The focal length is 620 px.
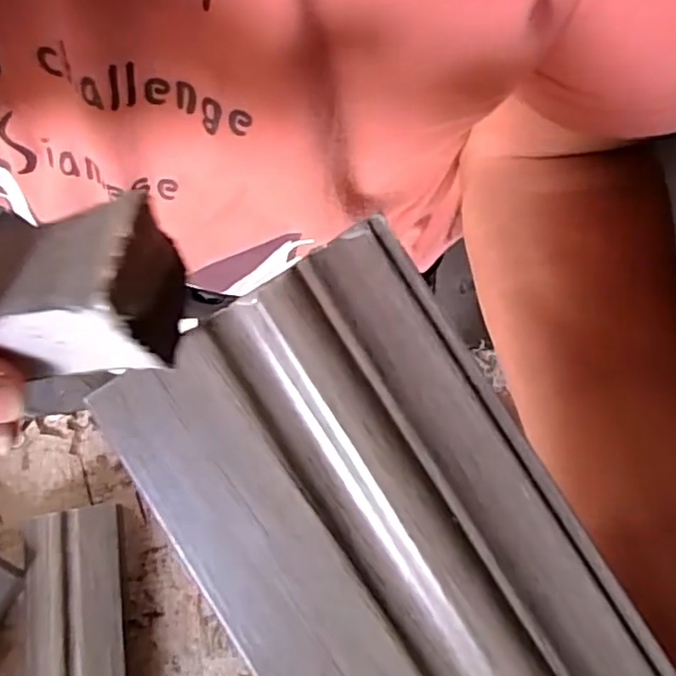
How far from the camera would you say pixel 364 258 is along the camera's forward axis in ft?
0.424

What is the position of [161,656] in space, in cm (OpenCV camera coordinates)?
(-13.4, 23.9, 47.8)

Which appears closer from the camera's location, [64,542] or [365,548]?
[365,548]

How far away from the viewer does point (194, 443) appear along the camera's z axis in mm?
129

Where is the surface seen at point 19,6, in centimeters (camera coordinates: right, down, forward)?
(-10.5, -10.9, 18.7)

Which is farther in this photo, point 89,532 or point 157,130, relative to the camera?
point 89,532

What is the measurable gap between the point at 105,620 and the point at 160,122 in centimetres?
38.7

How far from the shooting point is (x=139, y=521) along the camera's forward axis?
19.96 inches

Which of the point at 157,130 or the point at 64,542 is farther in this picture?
the point at 64,542

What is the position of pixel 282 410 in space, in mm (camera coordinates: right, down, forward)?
(-12, 15, 130)

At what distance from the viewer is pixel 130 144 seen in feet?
0.757

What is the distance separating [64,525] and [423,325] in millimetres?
443

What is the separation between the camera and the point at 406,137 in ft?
0.820

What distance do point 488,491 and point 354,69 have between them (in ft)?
0.465

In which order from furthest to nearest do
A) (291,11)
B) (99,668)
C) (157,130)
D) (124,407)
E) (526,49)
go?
(99,668) > (157,130) > (526,49) > (291,11) > (124,407)

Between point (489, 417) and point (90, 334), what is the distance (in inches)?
3.18

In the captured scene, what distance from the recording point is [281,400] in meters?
0.129

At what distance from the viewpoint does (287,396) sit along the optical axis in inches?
5.10

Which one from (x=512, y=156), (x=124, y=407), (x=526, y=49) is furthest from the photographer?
(x=512, y=156)

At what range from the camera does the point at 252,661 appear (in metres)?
0.135

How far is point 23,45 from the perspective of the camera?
0.202m

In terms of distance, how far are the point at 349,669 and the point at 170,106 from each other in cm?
18.7
